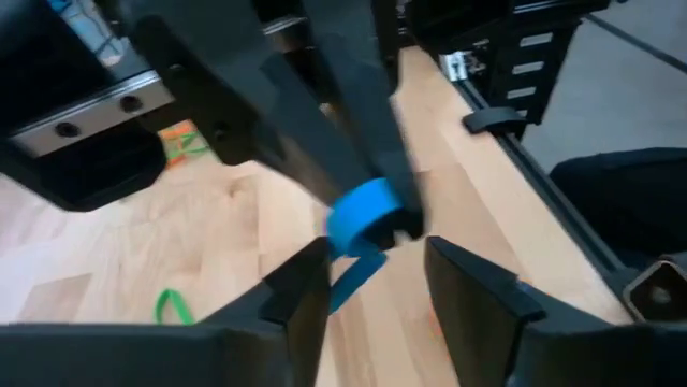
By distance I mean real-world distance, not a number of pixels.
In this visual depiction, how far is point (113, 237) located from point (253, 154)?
26.4cm

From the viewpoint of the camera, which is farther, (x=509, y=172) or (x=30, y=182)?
(x=509, y=172)

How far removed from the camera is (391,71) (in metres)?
0.12

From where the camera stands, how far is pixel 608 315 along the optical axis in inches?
8.35

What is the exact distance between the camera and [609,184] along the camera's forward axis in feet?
1.68

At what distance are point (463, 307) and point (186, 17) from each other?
9.3cm

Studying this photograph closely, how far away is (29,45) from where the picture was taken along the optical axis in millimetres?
94

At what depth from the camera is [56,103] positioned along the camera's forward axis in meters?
0.11

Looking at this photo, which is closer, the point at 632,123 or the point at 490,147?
the point at 490,147

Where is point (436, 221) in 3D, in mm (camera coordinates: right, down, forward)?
(71, 20, 276)

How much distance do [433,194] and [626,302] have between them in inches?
5.77

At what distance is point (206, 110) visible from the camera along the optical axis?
102mm

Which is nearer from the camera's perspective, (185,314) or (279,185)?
(185,314)

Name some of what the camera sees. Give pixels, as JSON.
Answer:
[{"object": "blue rubber band", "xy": [363, 215]}]

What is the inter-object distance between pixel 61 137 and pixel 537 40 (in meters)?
0.58

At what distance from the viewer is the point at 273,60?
0.08 metres

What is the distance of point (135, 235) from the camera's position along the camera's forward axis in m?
0.31

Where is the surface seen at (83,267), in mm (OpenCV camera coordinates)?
(-221, 59, 289)
